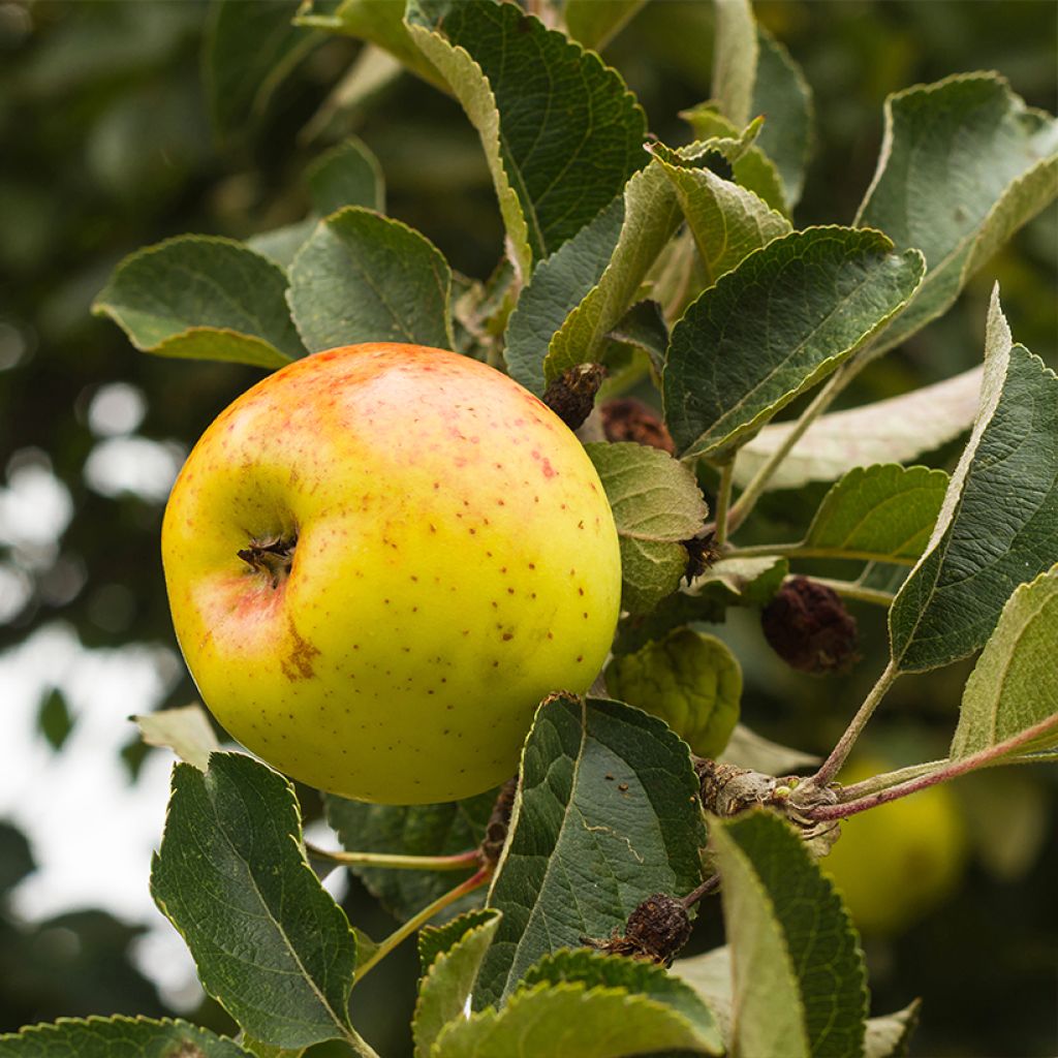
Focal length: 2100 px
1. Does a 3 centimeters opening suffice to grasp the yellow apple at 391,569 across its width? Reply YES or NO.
NO
